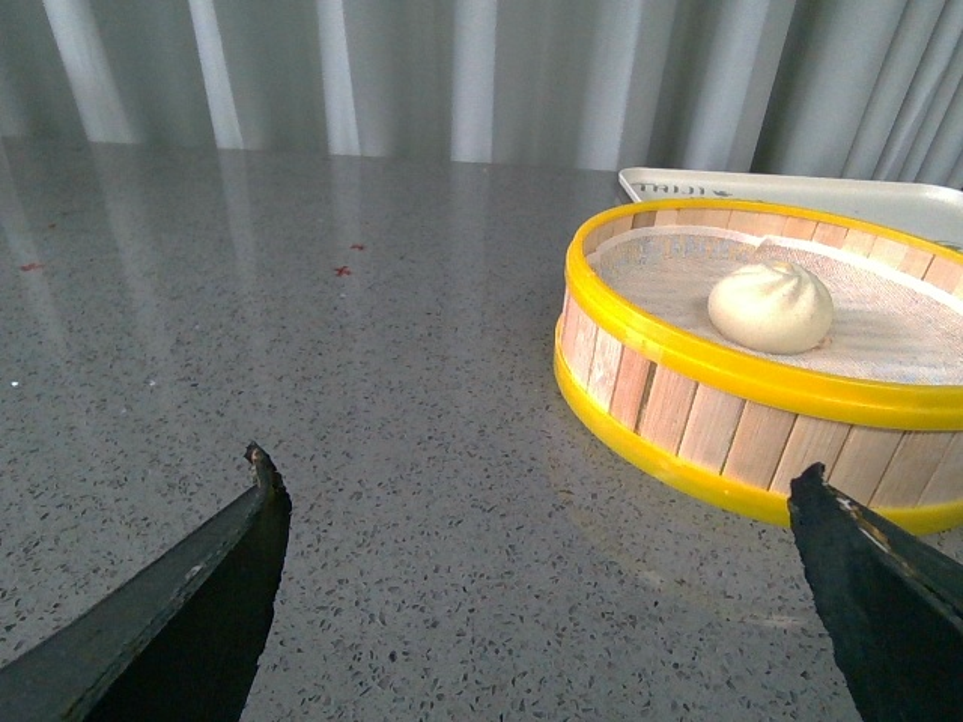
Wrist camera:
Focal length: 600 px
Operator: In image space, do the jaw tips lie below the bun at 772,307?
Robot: Yes.
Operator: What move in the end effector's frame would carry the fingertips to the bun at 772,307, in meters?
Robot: You'd move 0.129 m to the right, 0.046 m down and 0.182 m forward.
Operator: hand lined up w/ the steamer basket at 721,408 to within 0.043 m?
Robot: No.
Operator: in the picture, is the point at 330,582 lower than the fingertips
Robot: Yes.
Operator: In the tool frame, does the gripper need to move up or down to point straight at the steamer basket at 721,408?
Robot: The gripper should go down.
